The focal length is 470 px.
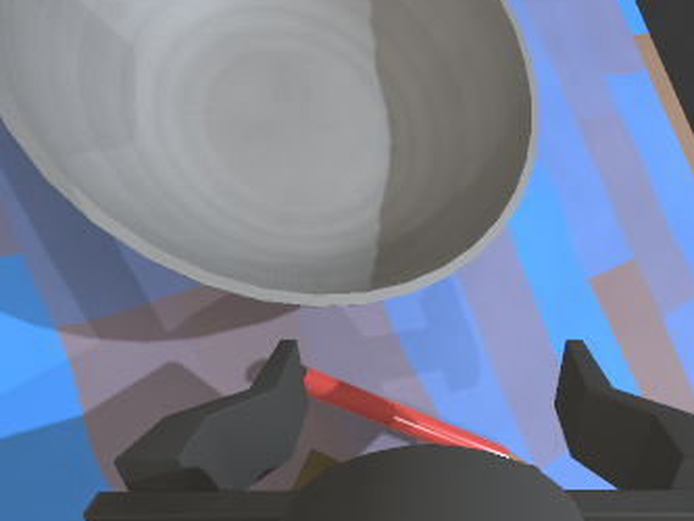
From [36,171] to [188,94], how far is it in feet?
0.164

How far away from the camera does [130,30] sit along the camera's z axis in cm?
16.9

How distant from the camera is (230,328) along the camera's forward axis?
0.524 feet

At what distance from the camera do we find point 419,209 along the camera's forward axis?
0.568ft

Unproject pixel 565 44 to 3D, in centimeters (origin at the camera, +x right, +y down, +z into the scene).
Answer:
(11.0, -10.5, 23.2)

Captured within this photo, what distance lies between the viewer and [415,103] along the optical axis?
19.1 centimetres

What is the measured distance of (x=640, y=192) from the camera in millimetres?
217

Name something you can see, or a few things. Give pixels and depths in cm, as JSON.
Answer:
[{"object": "bowl", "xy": [253, 57], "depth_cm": 18.6}, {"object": "pen", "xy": [392, 413], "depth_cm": 15.2}]

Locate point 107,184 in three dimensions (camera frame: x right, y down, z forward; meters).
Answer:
(-0.060, -0.018, 0.141)

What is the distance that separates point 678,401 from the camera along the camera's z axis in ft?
0.615

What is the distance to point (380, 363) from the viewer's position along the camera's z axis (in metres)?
0.166

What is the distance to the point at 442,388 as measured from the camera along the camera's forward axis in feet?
0.549
